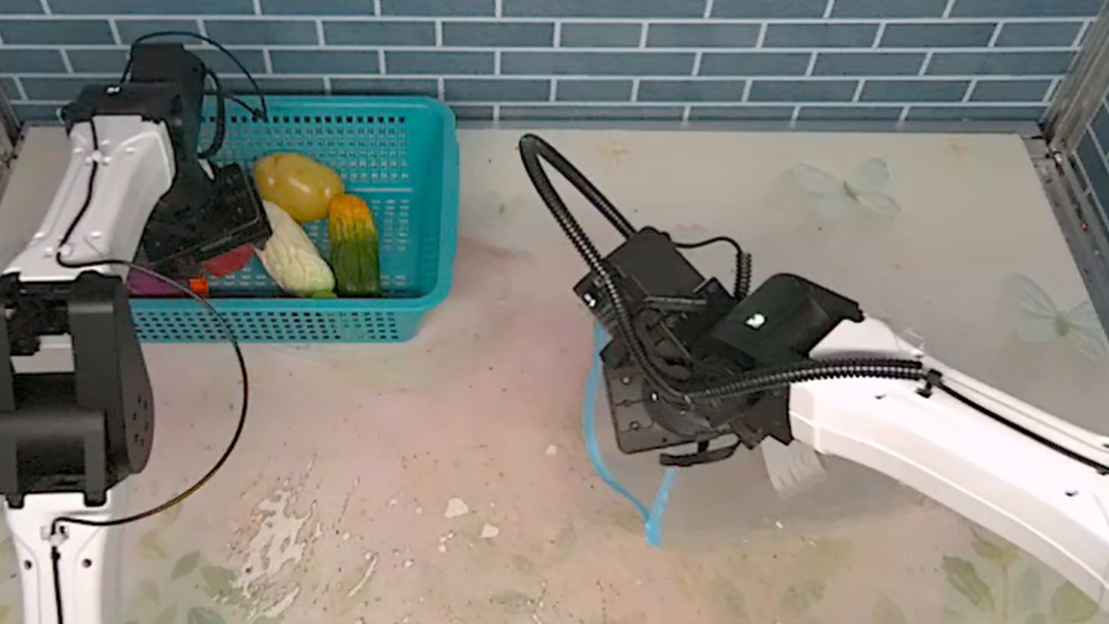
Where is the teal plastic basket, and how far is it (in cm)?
(402, 155), 114.4 cm
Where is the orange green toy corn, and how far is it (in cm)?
(353, 235), 108.3 cm
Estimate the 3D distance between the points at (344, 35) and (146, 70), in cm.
31.9
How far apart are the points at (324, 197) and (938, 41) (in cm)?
66.4
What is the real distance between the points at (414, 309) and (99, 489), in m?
0.372
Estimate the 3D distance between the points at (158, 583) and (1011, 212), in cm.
91.5
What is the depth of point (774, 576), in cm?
91.4
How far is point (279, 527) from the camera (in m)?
0.935
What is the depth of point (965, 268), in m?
1.122
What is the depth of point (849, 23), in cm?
116.1
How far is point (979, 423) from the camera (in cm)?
52.2
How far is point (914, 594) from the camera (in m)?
0.908
